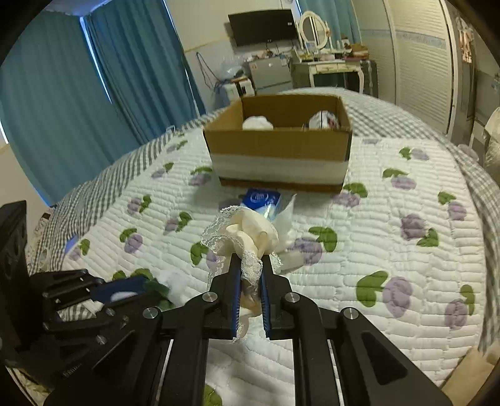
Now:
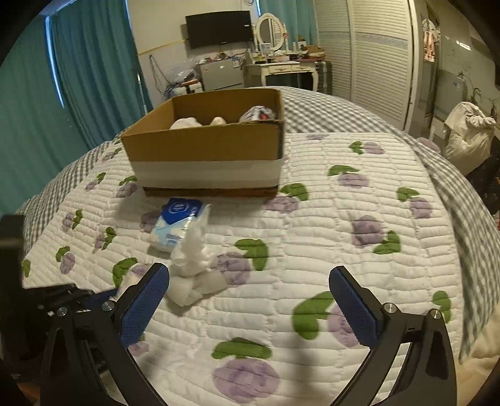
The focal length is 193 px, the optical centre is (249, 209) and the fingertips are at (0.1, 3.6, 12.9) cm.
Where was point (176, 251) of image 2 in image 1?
[270, 232]
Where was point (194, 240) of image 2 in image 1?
[284, 222]
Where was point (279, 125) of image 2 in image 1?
[349, 133]
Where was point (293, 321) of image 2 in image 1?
[357, 292]
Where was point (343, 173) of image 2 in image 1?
[395, 176]
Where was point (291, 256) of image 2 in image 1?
[355, 242]
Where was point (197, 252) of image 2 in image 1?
[285, 233]
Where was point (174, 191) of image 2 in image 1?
[250, 182]
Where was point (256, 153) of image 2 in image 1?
[327, 155]
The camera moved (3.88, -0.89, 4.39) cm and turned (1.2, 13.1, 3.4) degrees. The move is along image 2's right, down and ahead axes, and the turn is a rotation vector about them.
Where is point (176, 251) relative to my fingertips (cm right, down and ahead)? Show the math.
Match in image 1: (270, 232)
Lens distortion: too large to triangulate
Estimated depth ≈ 17.2 cm
Right of the camera ≈ -7.0 cm
Down from the camera ≈ 4.0 cm
Offset = (right, down, depth) - fingertips = (-7.0, 4.0, 17.2) - (0.1, 3.6, 12.9) = (-7.1, 0.4, 4.3) cm
Between the fingers? no
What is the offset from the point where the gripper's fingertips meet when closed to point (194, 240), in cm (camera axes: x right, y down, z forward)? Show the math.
Match in image 1: (284, 222)
Lens distortion: small
With the camera's turn undone = (284, 222) rotated by (-1.2, -13.1, -3.4) degrees = (240, 225)
Parallax in x = 240 - 194 = 46 px
Pixels from centre = 240 - 249 = -9 px
Depth = (focal length × move right - pixels from centre × move ahead) / parallax = (193 × 3.88 - (-9) × 4.39) / 46 = (748.84 - (-39.51)) / 46 = 788.35 / 46 = 17.1 cm
Right of the camera = (x - centre x) × depth / focal length = (194 - 249) × 17.1 / 193 = -4.9 cm
Down from the camera = (y - centre y) × depth / focal length = (240 - 209) × 17.1 / 193 = 2.7 cm
Offset = (right, down, depth) - fingertips = (-4.9, 2.7, 17.1) - (0.1, 3.6, 12.9) = (-5.0, -0.9, 4.2) cm
Between the fingers? no
